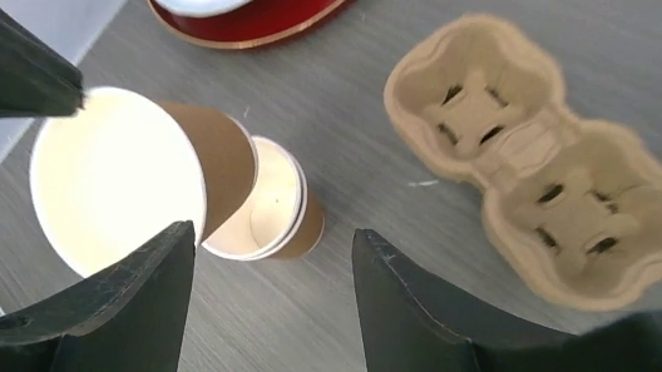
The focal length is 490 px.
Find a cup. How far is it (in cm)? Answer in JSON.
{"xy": [123, 169], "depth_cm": 21.7}
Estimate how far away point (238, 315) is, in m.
0.433
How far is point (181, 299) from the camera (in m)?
0.134
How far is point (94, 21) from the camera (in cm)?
66.5
